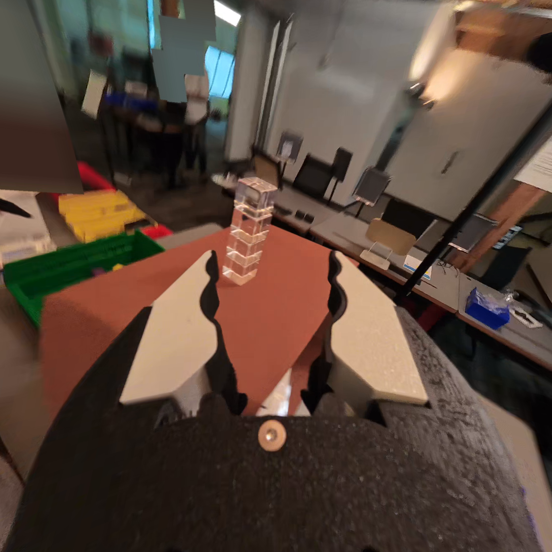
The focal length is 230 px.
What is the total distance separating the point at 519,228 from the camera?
2336mm

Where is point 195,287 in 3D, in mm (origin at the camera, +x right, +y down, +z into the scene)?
(-35, 5, 100)

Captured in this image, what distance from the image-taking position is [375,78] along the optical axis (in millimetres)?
3731

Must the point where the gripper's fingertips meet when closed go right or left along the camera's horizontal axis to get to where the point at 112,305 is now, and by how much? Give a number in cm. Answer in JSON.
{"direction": "left", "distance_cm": 17.2}

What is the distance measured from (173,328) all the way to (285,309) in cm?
26.6

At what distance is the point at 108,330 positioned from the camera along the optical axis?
0.732 feet

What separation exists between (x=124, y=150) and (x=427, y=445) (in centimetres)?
548.4

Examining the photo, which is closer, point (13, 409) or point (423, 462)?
point (423, 462)

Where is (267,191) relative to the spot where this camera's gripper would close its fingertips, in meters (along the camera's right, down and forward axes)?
(-0.010, -0.088, 0.129)

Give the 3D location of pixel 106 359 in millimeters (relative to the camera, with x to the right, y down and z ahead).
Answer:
(-51, 25, 70)

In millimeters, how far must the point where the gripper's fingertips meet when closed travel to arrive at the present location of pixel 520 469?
803

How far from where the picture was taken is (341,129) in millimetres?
4287

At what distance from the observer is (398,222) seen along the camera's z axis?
1.612 meters

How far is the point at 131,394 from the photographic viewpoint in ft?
0.201

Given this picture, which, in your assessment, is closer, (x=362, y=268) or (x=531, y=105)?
(x=362, y=268)

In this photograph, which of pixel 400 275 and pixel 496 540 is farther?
pixel 400 275

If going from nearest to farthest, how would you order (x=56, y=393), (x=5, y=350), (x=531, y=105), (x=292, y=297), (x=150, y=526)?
(x=150, y=526) → (x=56, y=393) → (x=292, y=297) → (x=5, y=350) → (x=531, y=105)

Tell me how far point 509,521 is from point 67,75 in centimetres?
742.7

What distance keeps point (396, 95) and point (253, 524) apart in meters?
5.020

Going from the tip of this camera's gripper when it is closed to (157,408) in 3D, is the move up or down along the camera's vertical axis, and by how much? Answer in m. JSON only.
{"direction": "down", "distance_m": 0.048}

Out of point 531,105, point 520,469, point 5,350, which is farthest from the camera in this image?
point 531,105

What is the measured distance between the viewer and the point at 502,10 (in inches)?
107.57

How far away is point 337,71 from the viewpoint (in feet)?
13.068

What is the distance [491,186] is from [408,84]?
4029mm

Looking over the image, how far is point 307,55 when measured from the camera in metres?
4.134

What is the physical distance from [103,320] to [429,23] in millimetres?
5114

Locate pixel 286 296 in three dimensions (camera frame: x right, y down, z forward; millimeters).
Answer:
(17, 32, 365)
